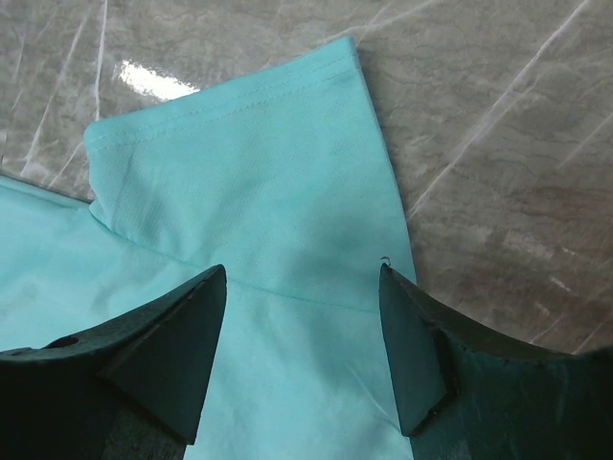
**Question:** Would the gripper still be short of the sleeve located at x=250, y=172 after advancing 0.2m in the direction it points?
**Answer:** no

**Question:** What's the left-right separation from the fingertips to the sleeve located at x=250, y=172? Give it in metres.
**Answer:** left: 0.03m

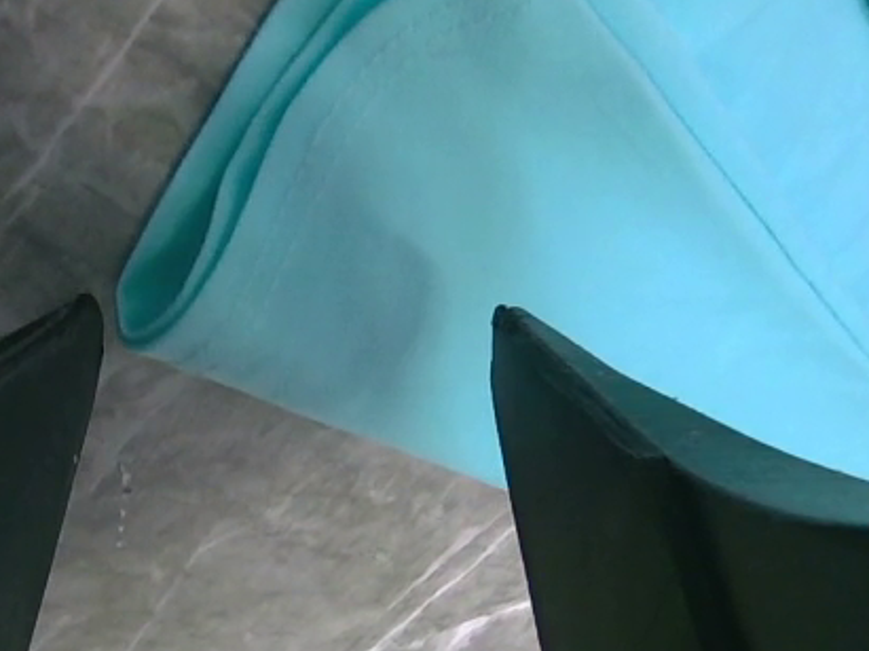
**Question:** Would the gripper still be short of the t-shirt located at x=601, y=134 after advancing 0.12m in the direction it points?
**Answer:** no

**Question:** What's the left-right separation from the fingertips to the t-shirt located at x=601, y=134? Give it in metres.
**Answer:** right: 0.07m

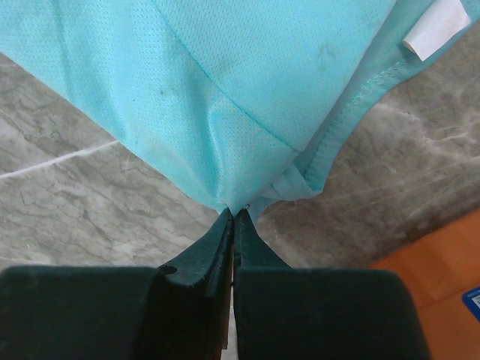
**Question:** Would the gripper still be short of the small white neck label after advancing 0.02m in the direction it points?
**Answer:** yes

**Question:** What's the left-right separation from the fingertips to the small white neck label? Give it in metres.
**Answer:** right: 0.09m

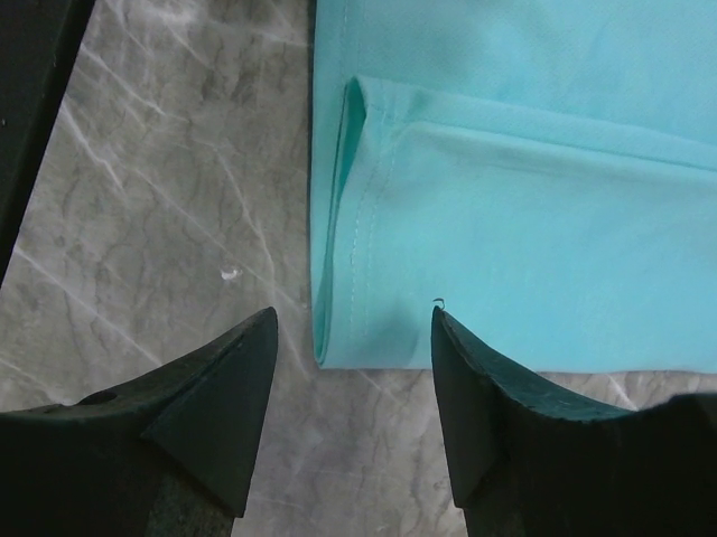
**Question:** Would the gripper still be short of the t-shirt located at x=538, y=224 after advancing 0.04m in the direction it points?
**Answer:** yes

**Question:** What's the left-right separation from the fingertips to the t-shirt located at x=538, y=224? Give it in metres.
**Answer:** right: 0.08m

